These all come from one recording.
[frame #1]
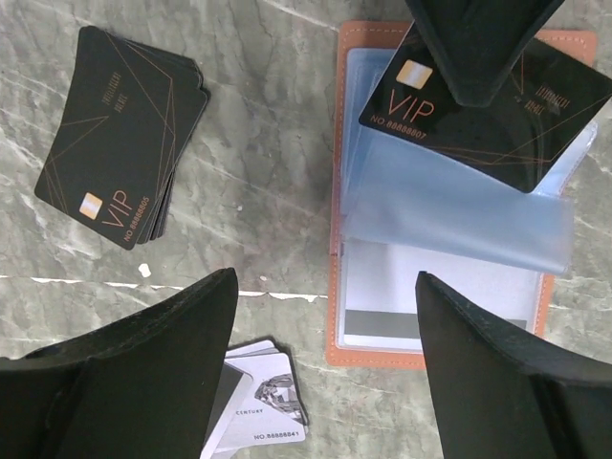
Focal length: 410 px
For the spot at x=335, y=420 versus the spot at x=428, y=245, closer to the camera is the spot at x=428, y=245.
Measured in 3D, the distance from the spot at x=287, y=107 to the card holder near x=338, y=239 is 64 millimeters.
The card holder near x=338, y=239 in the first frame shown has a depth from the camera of 196 millimeters.
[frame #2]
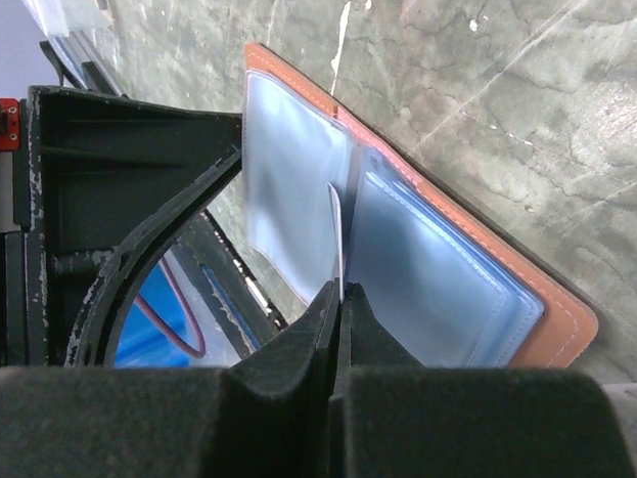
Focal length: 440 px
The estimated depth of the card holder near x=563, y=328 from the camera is 103 millimeters.
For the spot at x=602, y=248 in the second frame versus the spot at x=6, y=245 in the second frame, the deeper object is the spot at x=6, y=245 in the second frame.
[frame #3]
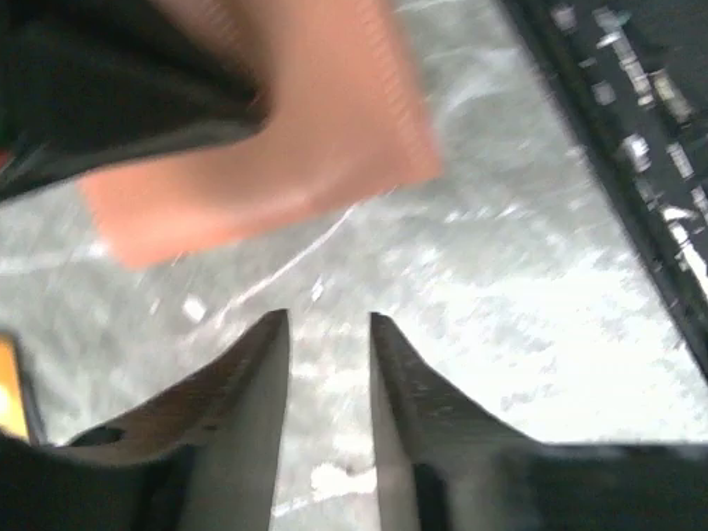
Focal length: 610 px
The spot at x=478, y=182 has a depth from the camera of 174 millimeters.
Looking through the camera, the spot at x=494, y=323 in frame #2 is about 118 millimeters away.
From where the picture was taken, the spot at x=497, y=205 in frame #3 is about 175 millimeters away.
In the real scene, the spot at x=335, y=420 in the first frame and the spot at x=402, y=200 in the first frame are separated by 127 millimeters, point to point.
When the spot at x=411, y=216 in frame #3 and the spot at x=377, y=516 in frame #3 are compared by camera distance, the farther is the spot at x=377, y=516 in frame #3.
